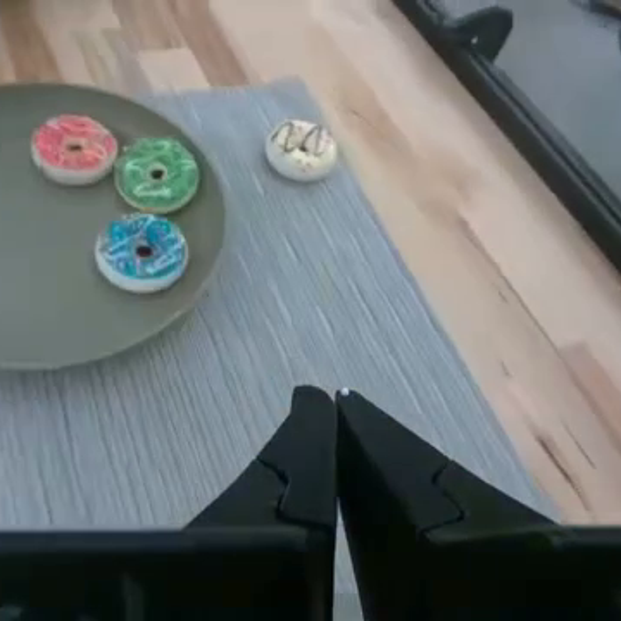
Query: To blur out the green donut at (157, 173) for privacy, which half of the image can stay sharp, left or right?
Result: right
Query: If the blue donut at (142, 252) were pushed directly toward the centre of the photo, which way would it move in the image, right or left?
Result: right
